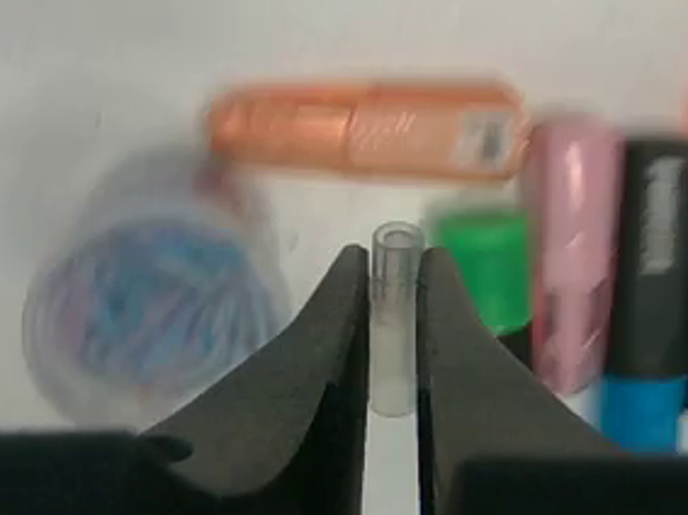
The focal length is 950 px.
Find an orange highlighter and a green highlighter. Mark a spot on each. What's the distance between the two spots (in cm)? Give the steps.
Orange highlighter: pixel (460, 132), depth ≈ 25.4 cm
Green highlighter: pixel (487, 241), depth ≈ 26.3 cm
Gap in the image plane ≈ 3.1 cm
Depth gap = 26.3 - 25.4 = 0.9 cm
Total distance = √(gap in the image plane² + depth gap²) = √(3.1² + 0.9²) = 3.2 cm
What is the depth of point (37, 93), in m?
0.243
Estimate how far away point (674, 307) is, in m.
0.277
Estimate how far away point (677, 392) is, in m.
0.287
